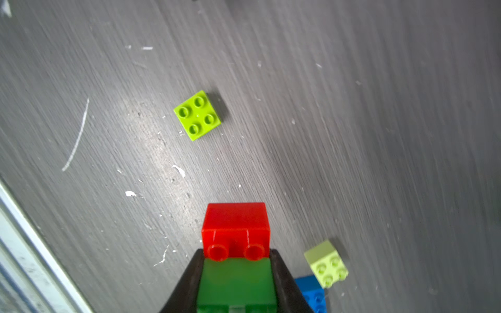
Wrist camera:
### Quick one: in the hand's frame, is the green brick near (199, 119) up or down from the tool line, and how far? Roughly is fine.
5cm up.

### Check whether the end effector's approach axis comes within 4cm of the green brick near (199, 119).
No.

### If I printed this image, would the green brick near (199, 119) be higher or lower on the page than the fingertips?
Higher.

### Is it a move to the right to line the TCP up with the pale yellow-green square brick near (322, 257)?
Yes.

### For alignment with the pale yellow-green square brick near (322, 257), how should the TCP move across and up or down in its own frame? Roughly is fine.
9cm to the right; 8cm down.

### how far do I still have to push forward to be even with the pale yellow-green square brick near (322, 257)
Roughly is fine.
6cm.

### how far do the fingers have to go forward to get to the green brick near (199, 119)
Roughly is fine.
9cm.

